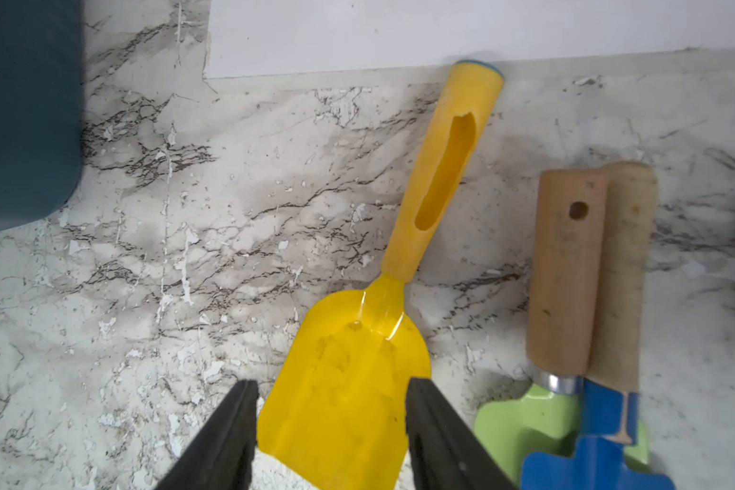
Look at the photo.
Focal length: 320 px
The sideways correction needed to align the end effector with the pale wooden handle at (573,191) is 10 centimeters right.
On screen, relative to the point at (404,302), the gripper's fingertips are lower.
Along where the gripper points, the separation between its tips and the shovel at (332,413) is 3 centimeters.
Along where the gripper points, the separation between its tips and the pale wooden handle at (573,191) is 6 centimeters.
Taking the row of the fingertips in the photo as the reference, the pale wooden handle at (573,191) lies above it.
